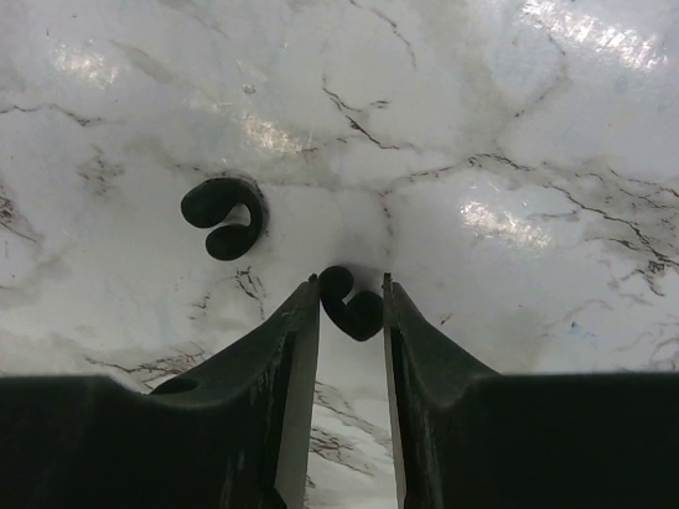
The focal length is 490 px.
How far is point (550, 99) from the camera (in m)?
0.14
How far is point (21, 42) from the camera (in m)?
0.14
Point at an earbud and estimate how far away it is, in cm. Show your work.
Pixel: (208, 203)
Edge pixels: (205, 181), (250, 246)
Size in the image = √((250 - 205)² + (246 - 181)²) = 79 px
Real size ≈ 2.5 cm
Distance = focal length · real size / size in the image = 490 · 2.5 / 79 = 15.5 cm
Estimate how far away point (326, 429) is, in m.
0.20
